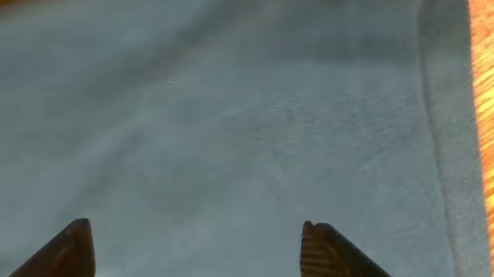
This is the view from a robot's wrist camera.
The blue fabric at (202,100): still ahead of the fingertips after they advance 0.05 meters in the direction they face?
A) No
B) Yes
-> B
